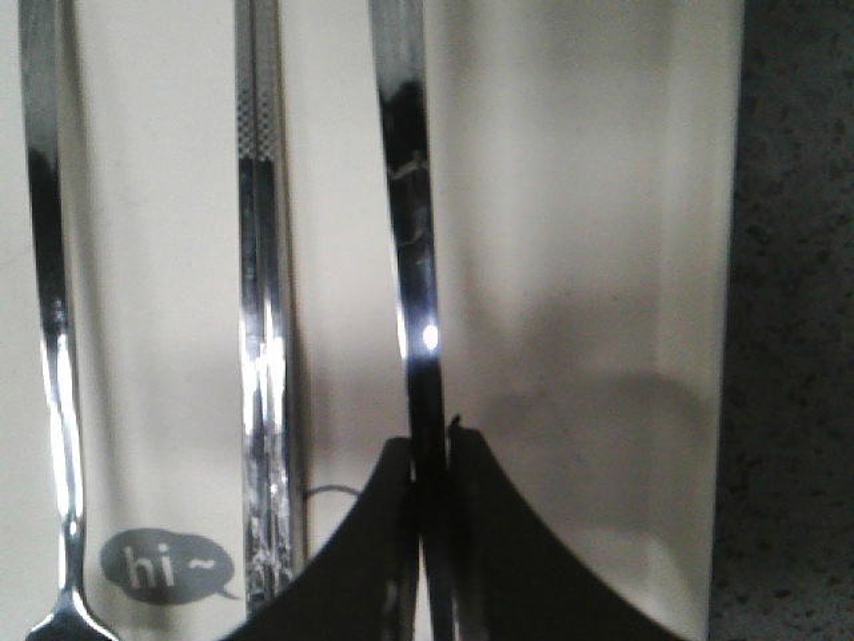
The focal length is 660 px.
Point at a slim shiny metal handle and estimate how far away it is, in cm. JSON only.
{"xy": [274, 514], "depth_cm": 14.4}
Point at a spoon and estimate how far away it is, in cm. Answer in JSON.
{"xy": [70, 621], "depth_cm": 13.7}
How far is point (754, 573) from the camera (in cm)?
13.2
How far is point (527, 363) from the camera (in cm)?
13.2
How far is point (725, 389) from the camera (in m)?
0.13
